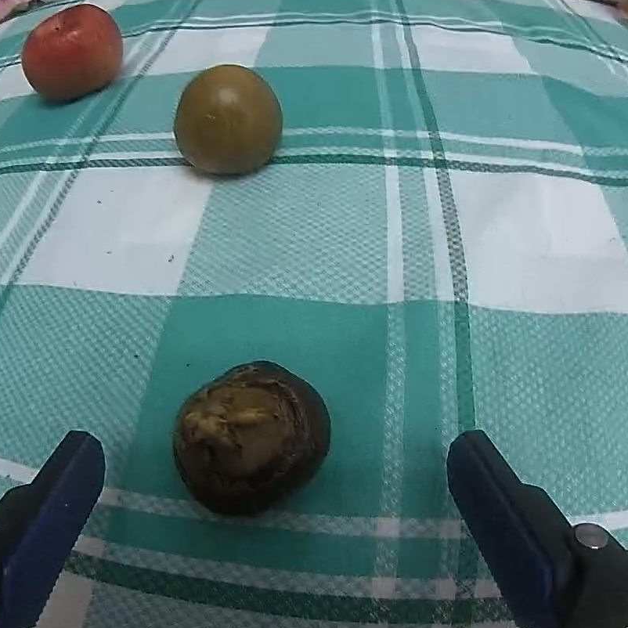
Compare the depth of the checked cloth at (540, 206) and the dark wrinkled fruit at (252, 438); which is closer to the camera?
the dark wrinkled fruit
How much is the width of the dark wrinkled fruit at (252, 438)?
41 millimetres
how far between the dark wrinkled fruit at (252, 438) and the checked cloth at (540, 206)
155 millimetres
